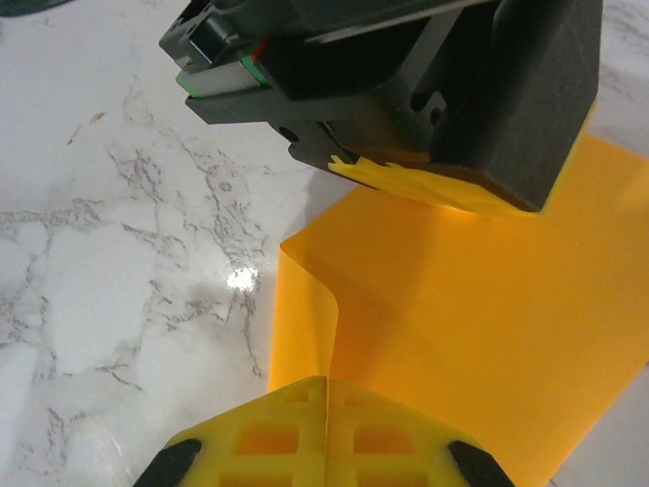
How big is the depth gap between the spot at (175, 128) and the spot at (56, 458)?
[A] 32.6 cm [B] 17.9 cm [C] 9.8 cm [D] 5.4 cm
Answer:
[D] 5.4 cm
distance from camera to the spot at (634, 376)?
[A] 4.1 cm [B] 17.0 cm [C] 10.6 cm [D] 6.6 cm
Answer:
[C] 10.6 cm
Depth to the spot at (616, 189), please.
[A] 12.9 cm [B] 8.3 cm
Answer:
[A] 12.9 cm
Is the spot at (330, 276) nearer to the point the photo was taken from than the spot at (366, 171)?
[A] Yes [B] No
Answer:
[B] No
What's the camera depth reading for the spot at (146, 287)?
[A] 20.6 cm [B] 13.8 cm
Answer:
[B] 13.8 cm
